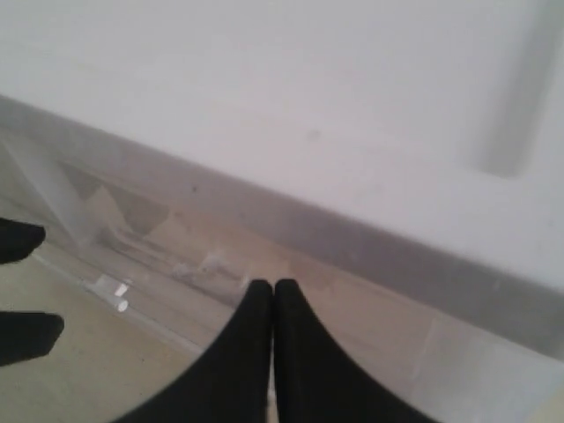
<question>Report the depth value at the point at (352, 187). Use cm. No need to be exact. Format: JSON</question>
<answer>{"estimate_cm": 8}</answer>
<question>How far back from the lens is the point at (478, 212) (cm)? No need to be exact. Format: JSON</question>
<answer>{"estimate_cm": 7}</answer>
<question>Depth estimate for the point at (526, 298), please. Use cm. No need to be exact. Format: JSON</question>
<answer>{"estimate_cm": 7}</answer>
